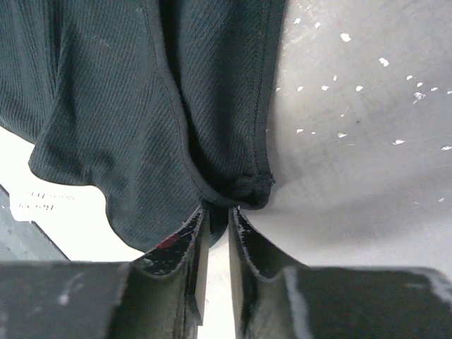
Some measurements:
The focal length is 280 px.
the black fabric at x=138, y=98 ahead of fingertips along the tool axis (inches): 1.3
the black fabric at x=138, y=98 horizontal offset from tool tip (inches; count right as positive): -1.5
